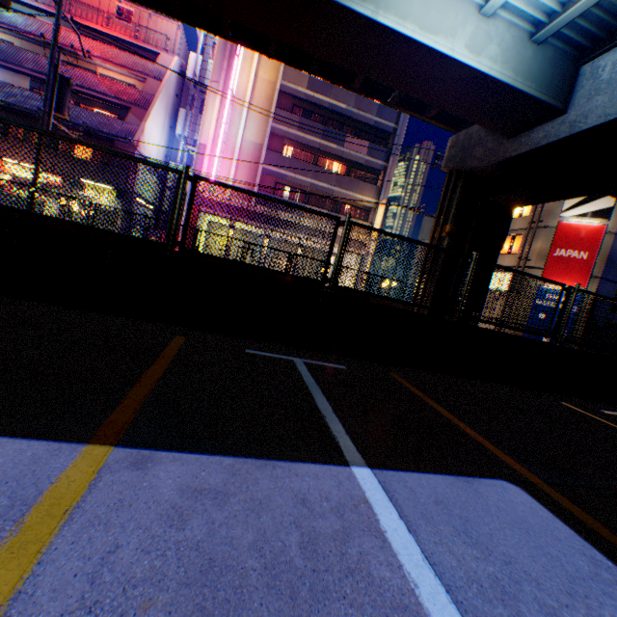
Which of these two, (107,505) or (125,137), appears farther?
(125,137)

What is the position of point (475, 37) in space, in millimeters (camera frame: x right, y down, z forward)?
(4494, -7292, 8289)

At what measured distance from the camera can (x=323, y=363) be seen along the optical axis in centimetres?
422

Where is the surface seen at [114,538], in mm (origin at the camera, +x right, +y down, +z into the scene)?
(-724, 857, 1150)

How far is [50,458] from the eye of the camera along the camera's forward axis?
1455 mm

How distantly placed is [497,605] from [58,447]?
210cm

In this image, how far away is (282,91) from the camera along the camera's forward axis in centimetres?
2362

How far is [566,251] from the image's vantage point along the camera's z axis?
21609 mm

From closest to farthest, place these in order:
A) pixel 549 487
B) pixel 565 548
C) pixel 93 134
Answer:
pixel 565 548, pixel 549 487, pixel 93 134

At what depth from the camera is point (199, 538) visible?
4.04ft

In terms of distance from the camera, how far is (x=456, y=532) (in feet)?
5.28

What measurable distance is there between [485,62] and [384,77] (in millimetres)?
2786

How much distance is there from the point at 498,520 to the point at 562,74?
41.1 feet

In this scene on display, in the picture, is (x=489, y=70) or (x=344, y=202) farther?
(x=344, y=202)

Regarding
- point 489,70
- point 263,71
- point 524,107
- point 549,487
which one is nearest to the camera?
point 549,487

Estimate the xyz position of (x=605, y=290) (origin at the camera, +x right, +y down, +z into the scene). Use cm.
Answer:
(2028, -122, 2103)

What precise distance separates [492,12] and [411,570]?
1193cm

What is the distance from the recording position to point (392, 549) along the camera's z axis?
1.40 m

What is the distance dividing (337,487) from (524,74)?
12.0m

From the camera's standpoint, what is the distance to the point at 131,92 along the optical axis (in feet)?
76.6

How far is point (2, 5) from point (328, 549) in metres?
17.9

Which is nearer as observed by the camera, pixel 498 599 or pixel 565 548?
pixel 498 599

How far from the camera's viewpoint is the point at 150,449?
168 cm
